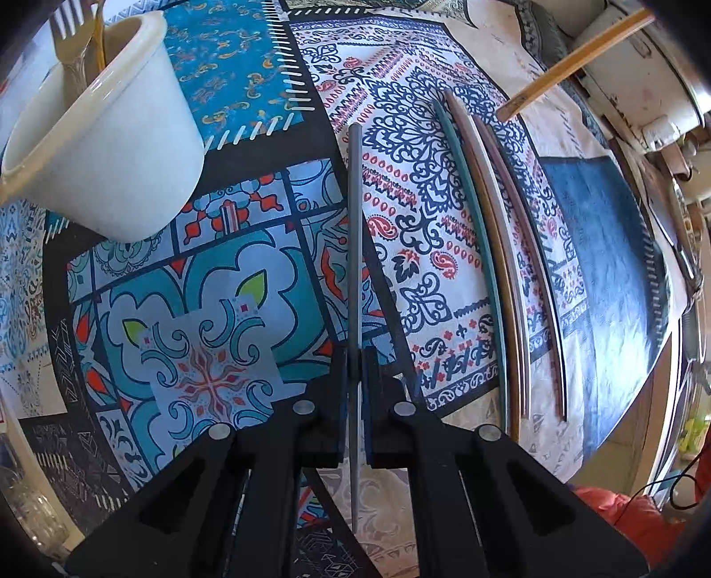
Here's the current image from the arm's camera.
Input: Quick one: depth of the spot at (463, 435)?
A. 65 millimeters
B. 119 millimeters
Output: A. 65 millimeters
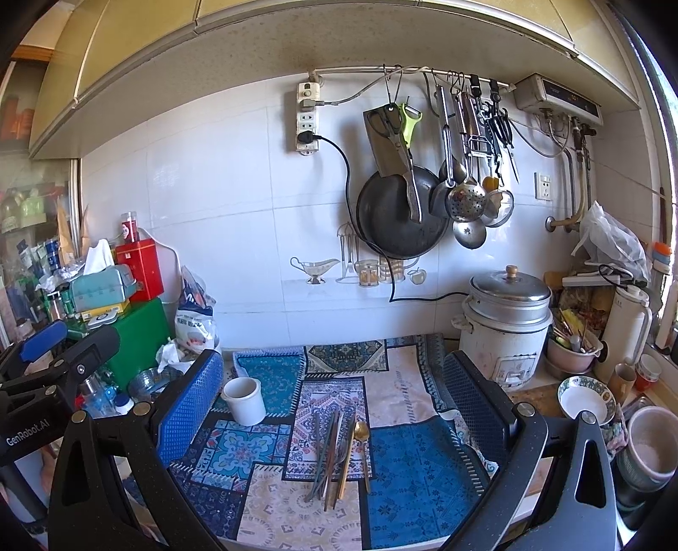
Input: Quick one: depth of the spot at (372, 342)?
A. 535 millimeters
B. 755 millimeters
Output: B. 755 millimeters
